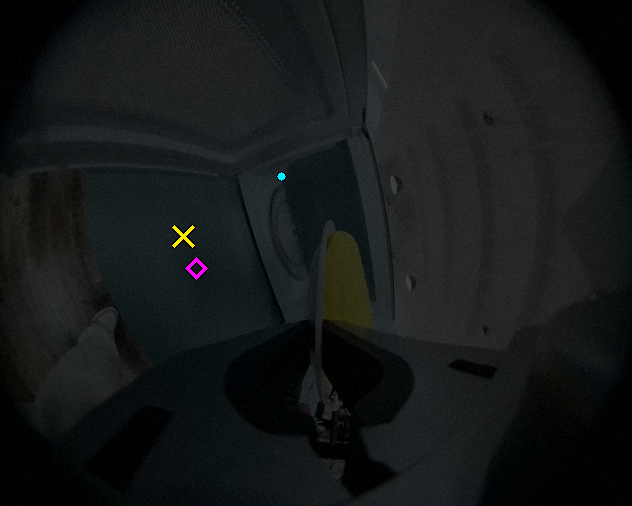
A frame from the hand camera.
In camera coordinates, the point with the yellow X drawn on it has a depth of 158 mm.
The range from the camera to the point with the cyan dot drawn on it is 322 mm.
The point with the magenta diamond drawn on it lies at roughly 172 mm from the camera.
